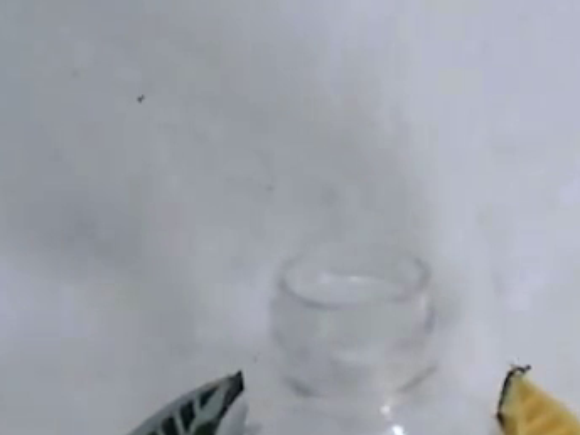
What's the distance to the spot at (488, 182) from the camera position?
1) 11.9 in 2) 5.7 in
2
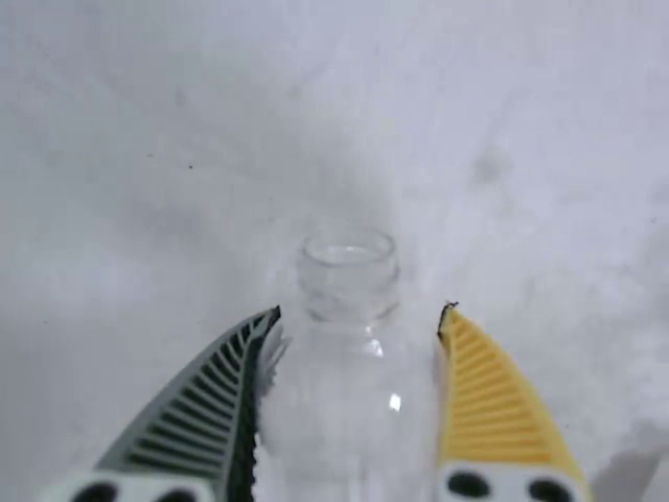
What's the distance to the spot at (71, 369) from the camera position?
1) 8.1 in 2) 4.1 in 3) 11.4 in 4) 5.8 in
4
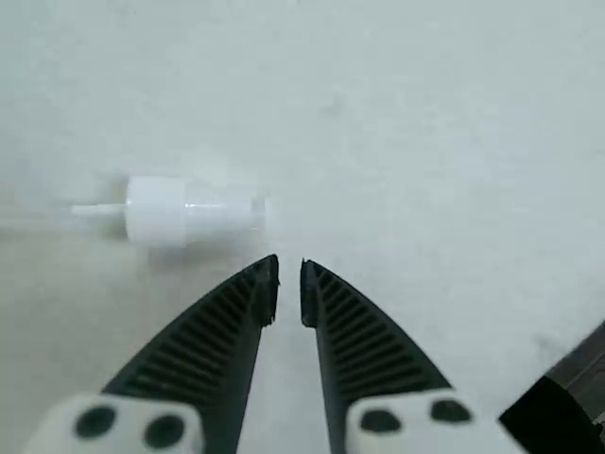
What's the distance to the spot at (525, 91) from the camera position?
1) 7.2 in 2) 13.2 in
1
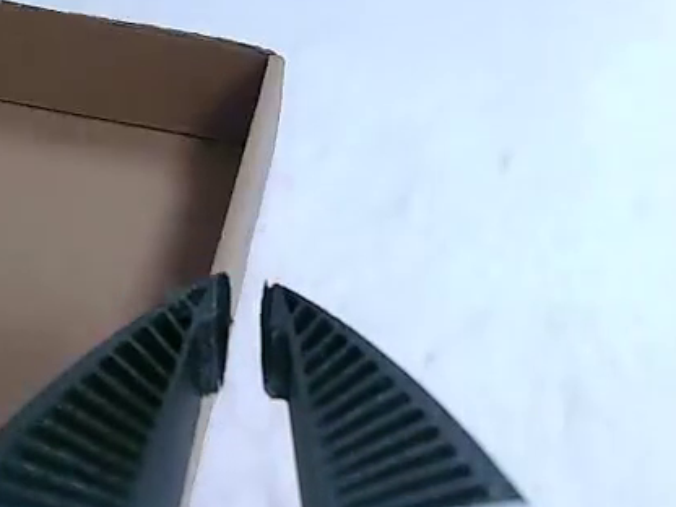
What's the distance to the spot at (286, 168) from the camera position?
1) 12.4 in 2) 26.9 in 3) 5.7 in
1
